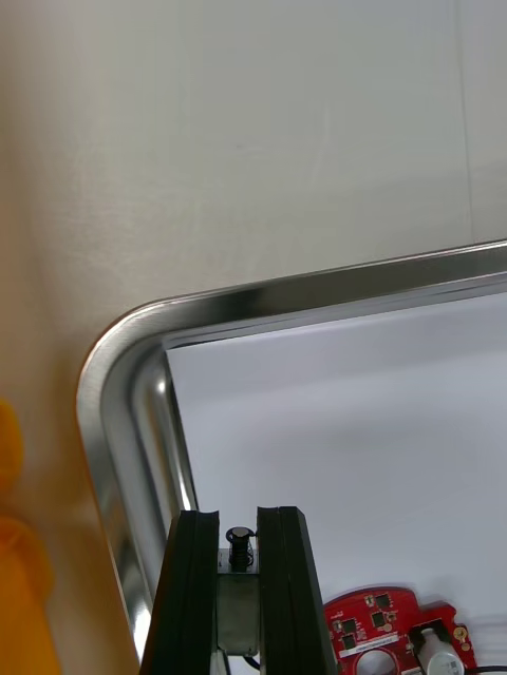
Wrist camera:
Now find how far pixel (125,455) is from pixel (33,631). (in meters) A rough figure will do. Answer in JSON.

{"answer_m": 0.11}

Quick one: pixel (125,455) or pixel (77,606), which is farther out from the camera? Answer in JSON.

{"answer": "pixel (77,606)"}

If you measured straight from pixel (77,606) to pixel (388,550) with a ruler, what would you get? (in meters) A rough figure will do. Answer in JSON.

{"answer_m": 0.15}

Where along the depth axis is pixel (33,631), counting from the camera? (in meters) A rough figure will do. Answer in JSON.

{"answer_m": 0.18}

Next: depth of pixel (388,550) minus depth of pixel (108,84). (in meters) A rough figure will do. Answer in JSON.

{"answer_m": 0.03}

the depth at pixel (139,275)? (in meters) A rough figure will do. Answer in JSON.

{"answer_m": 0.17}

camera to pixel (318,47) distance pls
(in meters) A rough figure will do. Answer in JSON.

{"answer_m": 0.16}

